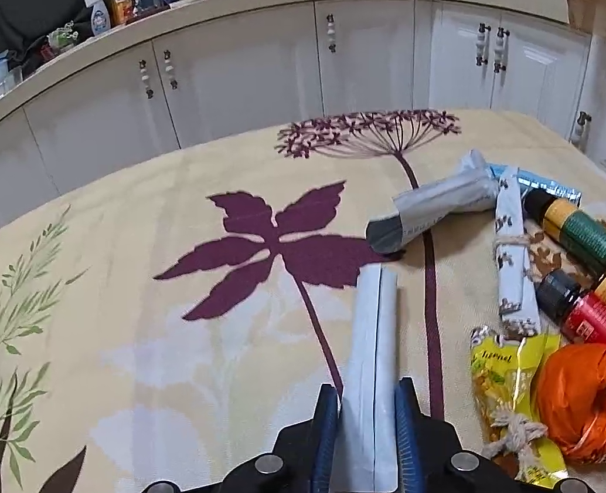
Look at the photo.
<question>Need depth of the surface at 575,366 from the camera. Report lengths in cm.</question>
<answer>8.4 cm from the camera.</answer>
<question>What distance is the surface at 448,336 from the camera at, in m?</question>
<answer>Approximately 0.139 m.</answer>
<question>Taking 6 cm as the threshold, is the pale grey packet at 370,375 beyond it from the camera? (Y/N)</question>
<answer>Y.</answer>
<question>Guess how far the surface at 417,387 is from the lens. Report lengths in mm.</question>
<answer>About 124 mm from the camera.</answer>
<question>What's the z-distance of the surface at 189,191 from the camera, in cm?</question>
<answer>Approximately 27.0 cm.</answer>
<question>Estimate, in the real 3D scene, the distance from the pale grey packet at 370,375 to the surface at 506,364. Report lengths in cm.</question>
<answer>The distance is about 5.1 cm.</answer>
